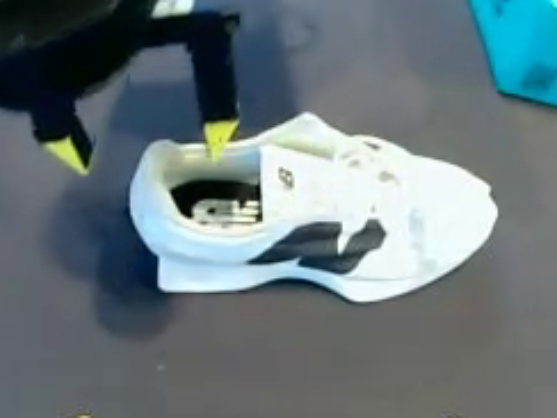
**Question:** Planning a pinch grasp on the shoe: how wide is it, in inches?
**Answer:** 5.0in

